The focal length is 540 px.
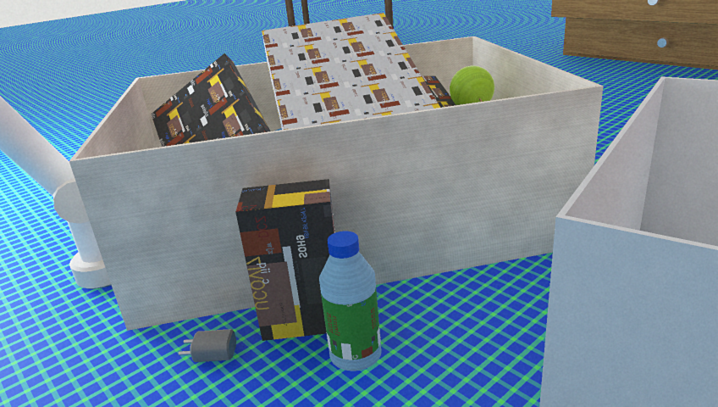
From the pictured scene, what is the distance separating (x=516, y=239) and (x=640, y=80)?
97.2 centimetres

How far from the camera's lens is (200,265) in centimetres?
63.8

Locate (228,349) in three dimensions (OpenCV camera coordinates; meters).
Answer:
(-0.140, 0.157, 0.582)

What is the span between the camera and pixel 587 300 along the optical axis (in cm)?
38.3

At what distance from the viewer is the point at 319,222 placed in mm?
556

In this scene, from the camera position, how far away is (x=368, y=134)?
0.610 metres

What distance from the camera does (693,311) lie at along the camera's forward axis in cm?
34.2

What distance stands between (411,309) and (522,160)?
22.6 cm

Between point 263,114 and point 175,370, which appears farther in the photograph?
point 263,114

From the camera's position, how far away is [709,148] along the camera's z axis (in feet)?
2.141

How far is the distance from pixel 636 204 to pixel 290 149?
42.1cm

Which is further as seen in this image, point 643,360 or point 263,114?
point 263,114

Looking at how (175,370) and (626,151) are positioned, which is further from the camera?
(175,370)

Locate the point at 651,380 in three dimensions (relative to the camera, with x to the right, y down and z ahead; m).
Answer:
(0.204, 0.123, 0.379)

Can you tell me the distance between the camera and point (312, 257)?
57.4 cm

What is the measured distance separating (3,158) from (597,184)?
134.1 cm

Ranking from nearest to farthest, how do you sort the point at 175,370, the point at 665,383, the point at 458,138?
1. the point at 665,383
2. the point at 175,370
3. the point at 458,138

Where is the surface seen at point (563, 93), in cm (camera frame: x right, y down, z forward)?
(23.9, -12.8, 63.5)

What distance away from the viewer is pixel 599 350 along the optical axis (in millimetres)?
394

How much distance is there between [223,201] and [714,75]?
1387mm

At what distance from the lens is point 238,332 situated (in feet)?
2.082

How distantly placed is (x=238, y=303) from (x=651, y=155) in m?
0.551

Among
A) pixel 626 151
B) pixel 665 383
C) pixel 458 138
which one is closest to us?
pixel 665 383
